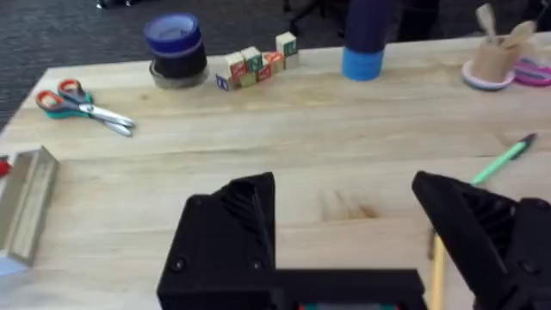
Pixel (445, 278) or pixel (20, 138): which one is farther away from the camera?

Pixel (20, 138), by depth.

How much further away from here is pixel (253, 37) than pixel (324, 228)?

by 207.9 centimeters

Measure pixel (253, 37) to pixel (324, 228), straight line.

Roughly 233.7 centimeters in a straight line.

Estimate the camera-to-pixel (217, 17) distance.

Estimated at 275.8 centimeters.

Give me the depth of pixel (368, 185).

43.9 centimeters from the camera.

